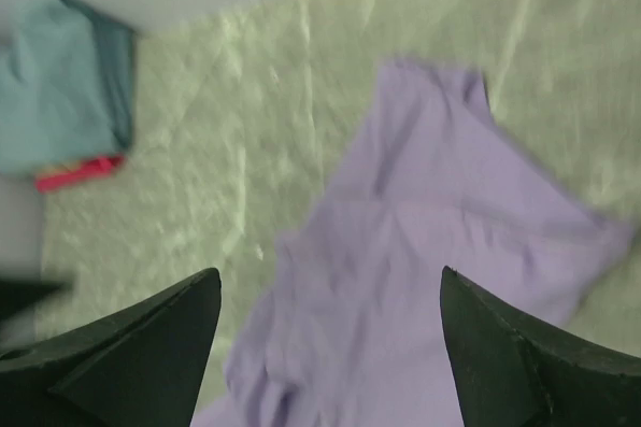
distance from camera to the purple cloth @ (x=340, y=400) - 39.8 cm.
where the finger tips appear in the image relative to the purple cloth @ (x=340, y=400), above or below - Above.
